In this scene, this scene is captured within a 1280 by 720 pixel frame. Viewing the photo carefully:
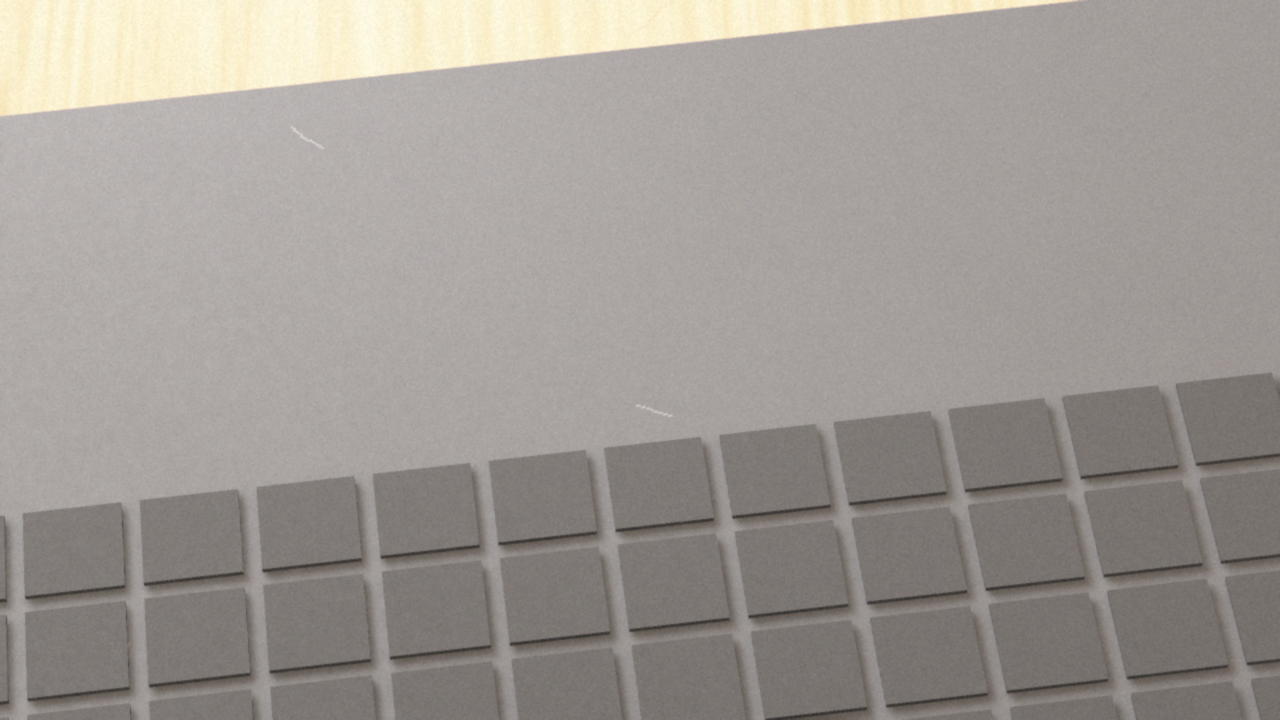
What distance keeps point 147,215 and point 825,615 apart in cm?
14.1

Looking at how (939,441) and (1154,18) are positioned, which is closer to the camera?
(939,441)

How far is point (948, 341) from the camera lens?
23.78 inches

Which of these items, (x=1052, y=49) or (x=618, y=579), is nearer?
(x=618, y=579)

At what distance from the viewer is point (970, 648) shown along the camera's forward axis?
1.863 ft

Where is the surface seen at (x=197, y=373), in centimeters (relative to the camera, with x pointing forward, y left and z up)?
(60.4, 7.4, -0.2)

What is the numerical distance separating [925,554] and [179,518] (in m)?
0.121

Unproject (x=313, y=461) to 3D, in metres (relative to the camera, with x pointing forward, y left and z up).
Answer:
(0.593, 0.054, -0.017)

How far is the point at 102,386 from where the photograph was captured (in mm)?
603

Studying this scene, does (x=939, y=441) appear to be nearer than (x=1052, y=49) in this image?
Yes

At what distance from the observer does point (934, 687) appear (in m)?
0.564

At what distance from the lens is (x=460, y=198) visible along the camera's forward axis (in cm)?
62.4

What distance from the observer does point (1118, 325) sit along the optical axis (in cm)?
60.5

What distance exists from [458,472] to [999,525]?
8.8cm

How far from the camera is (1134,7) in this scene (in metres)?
0.646

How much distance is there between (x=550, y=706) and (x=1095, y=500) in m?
0.095

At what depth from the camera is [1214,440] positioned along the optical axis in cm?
59.0

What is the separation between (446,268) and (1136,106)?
0.408ft

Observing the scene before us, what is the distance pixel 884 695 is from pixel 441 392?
0.093 metres

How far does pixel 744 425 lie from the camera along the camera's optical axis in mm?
595

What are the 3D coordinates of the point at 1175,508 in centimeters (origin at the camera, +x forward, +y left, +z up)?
(58.2, -8.6, -2.4)
